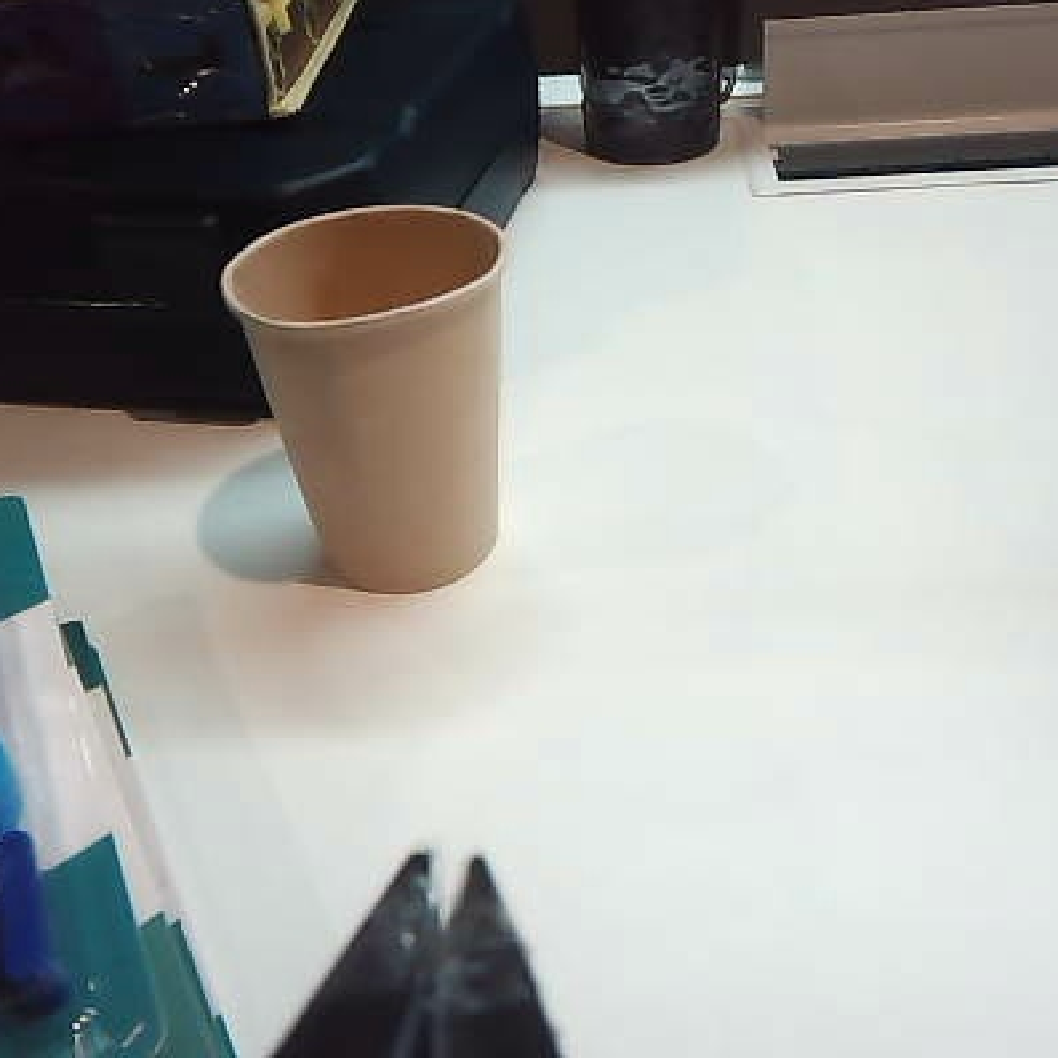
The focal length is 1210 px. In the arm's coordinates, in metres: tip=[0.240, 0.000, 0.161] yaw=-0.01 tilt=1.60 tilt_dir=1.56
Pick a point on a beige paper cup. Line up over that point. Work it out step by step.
Beige paper cup: pixel (377, 395)
Where the gripper would land: below the picture
Offset right in the picture ≈ -0.045 m
Offset up in the picture ≈ 0.208 m
Picture right, in the arm's axes = (cos(yaw), sin(yaw)) = (cos(-0.01), sin(-0.01)) = (1.000, -0.010)
Picture up, in the arm's axes = (-sin(yaw), cos(yaw)) = (0.010, 1.000)
Move = offset right × picture right + offset up × picture up = -0.045 × (1.000, -0.010) + 0.208 × (0.010, 1.000) = (-0.043, 0.208) m
Goal = tip + move = (0.240, 0.000) + (-0.043, 0.208) = (0.197, 0.208) m
Distance to move = √((-0.043)² + 0.208²) = 0.212 m
Already lined up (within 0.02 m)? 0.212 ≥ 0.02, so no
